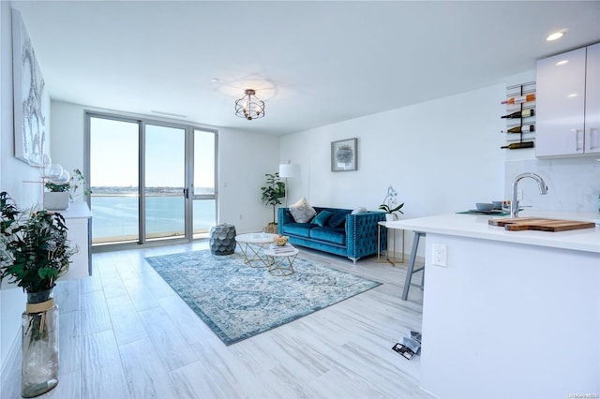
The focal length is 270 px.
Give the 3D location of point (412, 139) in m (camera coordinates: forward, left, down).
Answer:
(4.36, -1.84, -0.99)

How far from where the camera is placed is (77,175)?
14.3 ft

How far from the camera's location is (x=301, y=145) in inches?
251

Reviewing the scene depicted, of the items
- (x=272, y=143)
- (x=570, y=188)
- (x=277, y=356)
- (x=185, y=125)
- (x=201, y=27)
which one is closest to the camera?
(x=277, y=356)

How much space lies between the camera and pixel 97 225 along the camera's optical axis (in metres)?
4.77

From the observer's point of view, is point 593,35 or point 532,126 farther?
point 532,126

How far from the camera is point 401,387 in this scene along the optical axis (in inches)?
61.0

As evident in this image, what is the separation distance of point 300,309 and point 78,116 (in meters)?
4.82

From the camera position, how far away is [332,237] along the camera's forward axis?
13.9 feet

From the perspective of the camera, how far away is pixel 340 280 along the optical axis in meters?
3.29

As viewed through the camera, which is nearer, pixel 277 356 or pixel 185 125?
pixel 277 356

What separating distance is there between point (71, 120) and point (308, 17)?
14.5 feet

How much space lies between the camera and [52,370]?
1.53m

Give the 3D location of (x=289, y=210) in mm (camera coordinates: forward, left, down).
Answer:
(5309, 215, 215)

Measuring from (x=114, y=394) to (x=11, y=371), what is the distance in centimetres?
78

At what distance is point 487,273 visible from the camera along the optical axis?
4.35ft

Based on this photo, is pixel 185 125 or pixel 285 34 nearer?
pixel 285 34

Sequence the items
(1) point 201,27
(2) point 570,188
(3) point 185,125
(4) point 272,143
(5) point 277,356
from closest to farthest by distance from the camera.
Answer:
(5) point 277,356, (1) point 201,27, (2) point 570,188, (3) point 185,125, (4) point 272,143

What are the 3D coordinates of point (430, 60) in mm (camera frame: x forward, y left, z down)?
(2838, -1397, -1487)

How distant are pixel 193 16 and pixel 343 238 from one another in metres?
3.24

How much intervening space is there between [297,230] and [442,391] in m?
3.56

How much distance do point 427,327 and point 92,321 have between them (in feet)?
8.64

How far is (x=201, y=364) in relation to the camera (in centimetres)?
173
